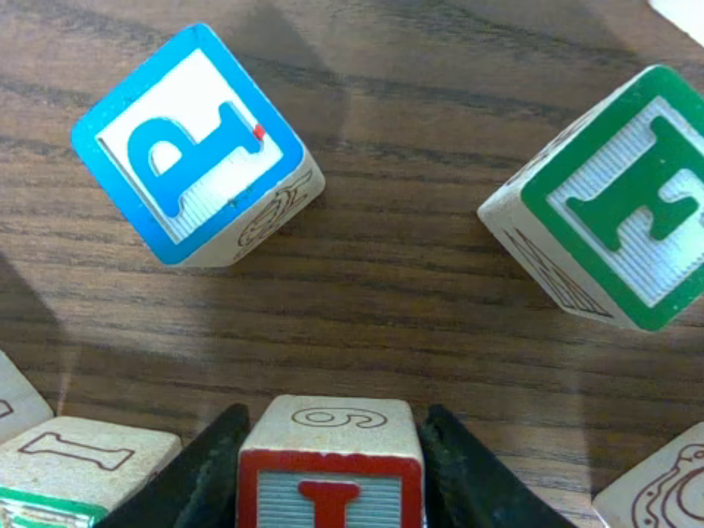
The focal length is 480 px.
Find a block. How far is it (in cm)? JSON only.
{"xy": [191, 151], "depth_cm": 7.6}
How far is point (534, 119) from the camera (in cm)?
10.1
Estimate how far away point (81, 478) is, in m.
0.085
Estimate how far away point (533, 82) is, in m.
0.101
